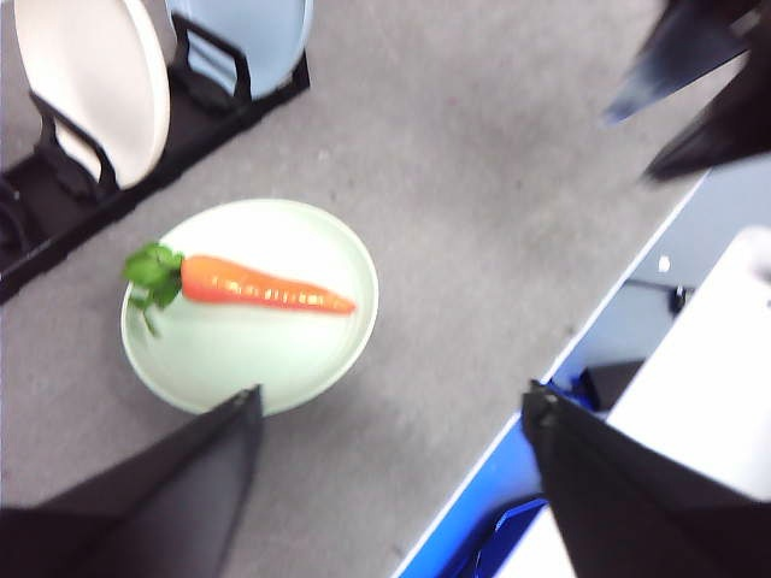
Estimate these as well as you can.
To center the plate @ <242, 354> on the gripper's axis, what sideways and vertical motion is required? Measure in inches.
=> 4.8in left / 5.1in down
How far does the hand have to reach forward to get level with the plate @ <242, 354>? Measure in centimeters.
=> 27.6cm
